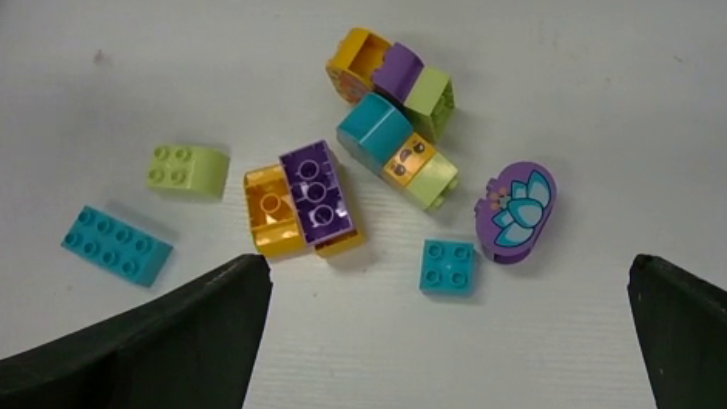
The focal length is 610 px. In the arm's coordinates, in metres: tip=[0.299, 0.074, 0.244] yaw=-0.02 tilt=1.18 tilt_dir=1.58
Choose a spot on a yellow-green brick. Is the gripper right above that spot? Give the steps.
Yellow-green brick: at (181, 169)
Spot straight below the gripper: (477, 341)
Error right in the image ~ -0.200 m
Error up in the image ~ 0.114 m
Image right, in the arm's axes = (cos(yaw), sin(yaw)) = (cos(-0.02), sin(-0.02)) = (1.000, -0.020)
Image up, in the arm's axes = (-sin(yaw), cos(yaw)) = (0.020, 1.000)
Move = error right * image right + error up * image up = -0.200 * (1.000, -0.020) + 0.114 * (0.020, 1.000) = (-0.198, 0.118) m
Target = tip + move = (0.299, 0.074) + (-0.198, 0.118) = (0.101, 0.192) m
Distance to move = sqrt((-0.198)**2 + 0.118**2) = 0.230 m
Lined up (within 0.02 m)? 0.230 >= 0.02, so no
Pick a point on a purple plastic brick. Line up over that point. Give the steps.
Purple plastic brick: at (514, 212)
Spot straight below the gripper: (477, 341)
Error right in the image ~ 0.026 m
Error up in the image ~ 0.075 m
Image right, in the arm's axes = (cos(yaw), sin(yaw)) = (cos(-0.02), sin(-0.02)) = (1.000, -0.020)
Image up, in the arm's axes = (-sin(yaw), cos(yaw)) = (0.020, 1.000)
Move = error right * image right + error up * image up = 0.026 * (1.000, -0.020) + 0.075 * (0.020, 1.000) = (0.028, 0.074) m
Target = tip + move = (0.299, 0.074) + (0.028, 0.074) = (0.327, 0.148) m
Distance to move = sqrt(0.028**2 + 0.074**2) = 0.079 m
Lined up before moving (within 0.02 m)? 0.079 >= 0.02, so no
